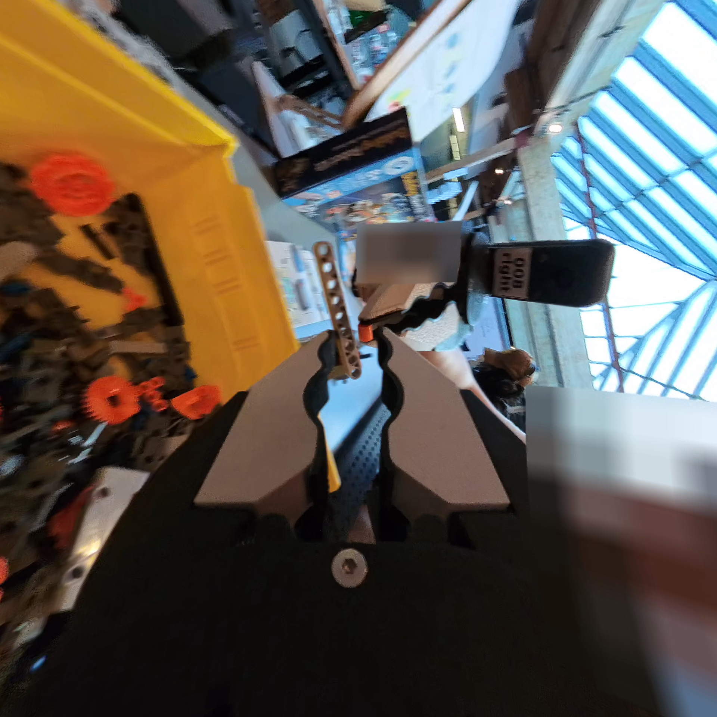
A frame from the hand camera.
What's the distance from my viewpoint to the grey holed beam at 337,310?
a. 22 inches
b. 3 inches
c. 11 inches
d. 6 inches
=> d
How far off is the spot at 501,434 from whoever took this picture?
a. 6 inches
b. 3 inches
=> b
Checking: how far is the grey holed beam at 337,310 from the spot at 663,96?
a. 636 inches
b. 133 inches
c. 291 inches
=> c
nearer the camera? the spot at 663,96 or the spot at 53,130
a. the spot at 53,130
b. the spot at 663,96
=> a
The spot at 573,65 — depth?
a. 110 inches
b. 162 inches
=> b
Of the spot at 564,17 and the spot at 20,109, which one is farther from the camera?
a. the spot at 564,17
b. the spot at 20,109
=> a
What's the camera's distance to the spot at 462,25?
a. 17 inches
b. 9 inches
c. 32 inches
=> a
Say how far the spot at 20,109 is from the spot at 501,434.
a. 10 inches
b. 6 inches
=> a
